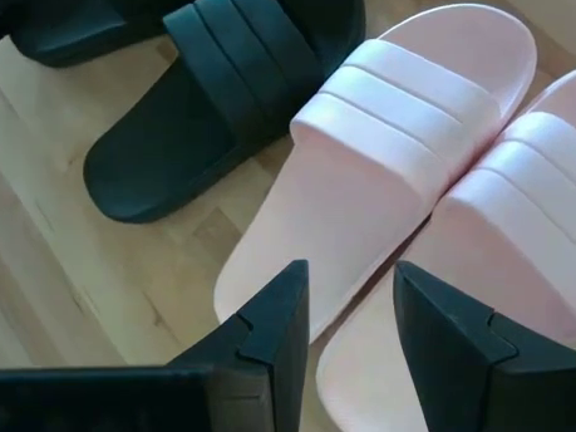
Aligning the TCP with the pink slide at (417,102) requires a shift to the right.
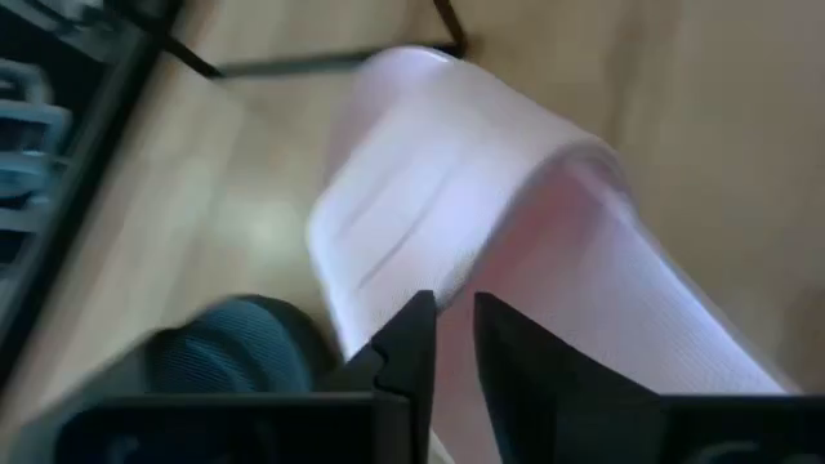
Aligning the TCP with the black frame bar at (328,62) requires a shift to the left.
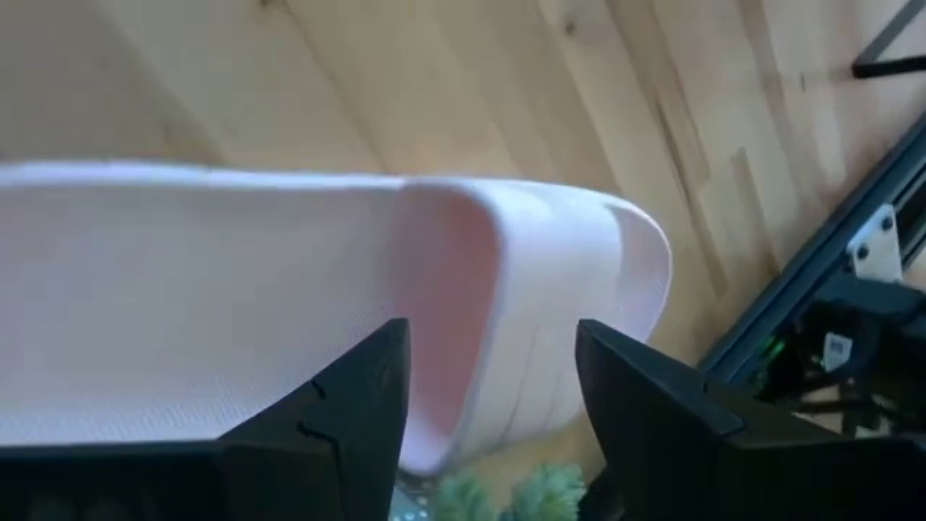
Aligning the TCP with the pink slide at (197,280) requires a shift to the left.
